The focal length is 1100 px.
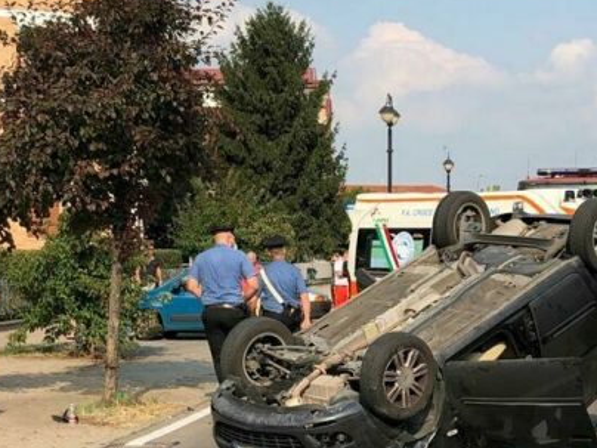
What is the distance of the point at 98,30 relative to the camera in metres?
11.5

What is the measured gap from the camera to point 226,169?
13.7 metres

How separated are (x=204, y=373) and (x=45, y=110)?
6.04 metres

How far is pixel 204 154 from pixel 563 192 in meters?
7.97

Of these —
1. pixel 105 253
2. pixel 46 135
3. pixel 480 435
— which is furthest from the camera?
pixel 105 253

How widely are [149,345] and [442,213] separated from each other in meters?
12.5

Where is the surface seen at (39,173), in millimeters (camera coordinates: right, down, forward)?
(-2623, -505, 11304)

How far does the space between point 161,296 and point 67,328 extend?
328 cm

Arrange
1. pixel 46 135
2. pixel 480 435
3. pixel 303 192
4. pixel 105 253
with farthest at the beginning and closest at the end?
pixel 303 192
pixel 105 253
pixel 46 135
pixel 480 435

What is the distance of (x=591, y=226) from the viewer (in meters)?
8.56

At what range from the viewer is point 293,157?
46.5 meters

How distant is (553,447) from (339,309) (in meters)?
2.12

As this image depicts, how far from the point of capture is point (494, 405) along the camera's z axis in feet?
25.2

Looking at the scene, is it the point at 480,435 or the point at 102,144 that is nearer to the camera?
the point at 480,435

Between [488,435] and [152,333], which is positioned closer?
[488,435]

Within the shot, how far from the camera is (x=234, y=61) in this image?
46.8 m

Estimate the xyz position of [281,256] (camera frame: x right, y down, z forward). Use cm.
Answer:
(-19, 36, 1222)

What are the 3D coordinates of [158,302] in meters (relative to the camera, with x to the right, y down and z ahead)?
(-2.59, 1.46, 20.50)

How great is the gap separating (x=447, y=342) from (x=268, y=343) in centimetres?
144

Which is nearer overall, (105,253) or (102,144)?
(102,144)

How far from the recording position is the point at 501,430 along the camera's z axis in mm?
7757

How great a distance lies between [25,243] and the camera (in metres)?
44.9

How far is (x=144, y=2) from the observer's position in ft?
37.6
